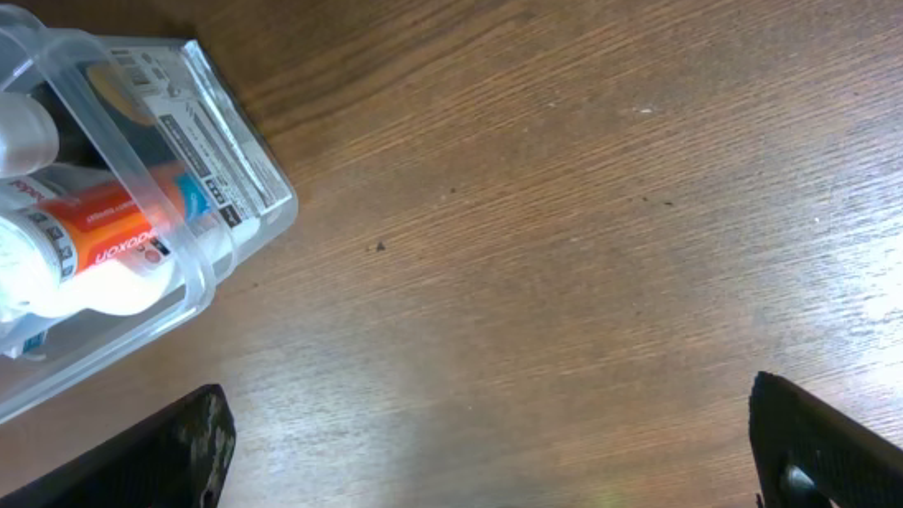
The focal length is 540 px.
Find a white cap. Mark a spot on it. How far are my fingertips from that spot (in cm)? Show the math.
Where the fingertips would meet: at (468, 414), depth ~ 9.5 cm
White cap: at (4, 144), depth ~ 18.7 cm
Forward = object depth - fingertip depth = 18.7 - 9.5 = 9.2 cm
Right of the fingertips ~ -16.4 cm
Down from the fingertips ~ -6.1 cm
Straight-line distance = sqrt(forward**2 + right**2 + down**2) = sqrt(9.2**2 + (-16.4)**2 + (-6.1)**2) = 19.8 cm
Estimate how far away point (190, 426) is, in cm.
8.2
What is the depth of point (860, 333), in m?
0.255
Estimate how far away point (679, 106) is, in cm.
23.9
